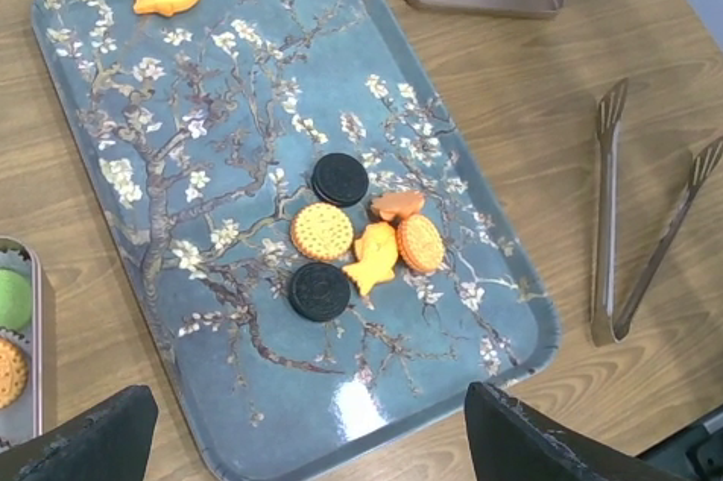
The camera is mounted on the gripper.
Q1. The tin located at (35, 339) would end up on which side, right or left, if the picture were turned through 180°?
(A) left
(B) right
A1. B

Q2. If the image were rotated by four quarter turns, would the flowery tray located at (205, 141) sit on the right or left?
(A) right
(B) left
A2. B

